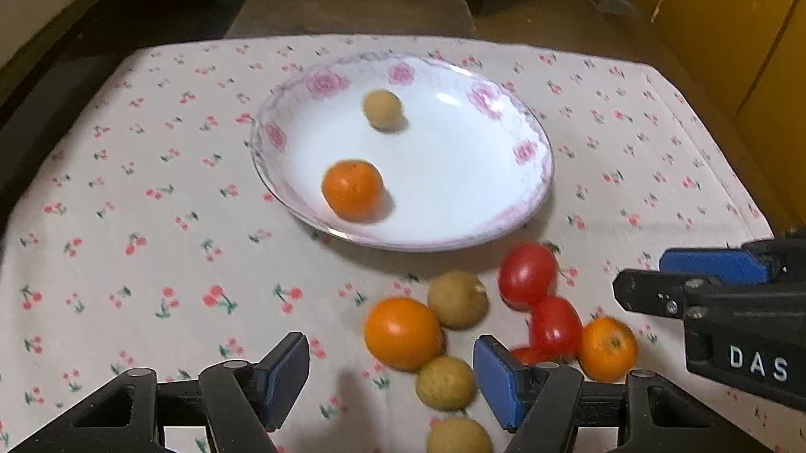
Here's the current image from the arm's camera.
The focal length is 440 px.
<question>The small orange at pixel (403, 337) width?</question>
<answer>Roughly 3.4 centimetres.</answer>
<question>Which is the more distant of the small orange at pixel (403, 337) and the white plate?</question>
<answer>It would be the white plate.</answer>
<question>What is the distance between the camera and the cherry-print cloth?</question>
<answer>Approximately 23.3 centimetres.</answer>
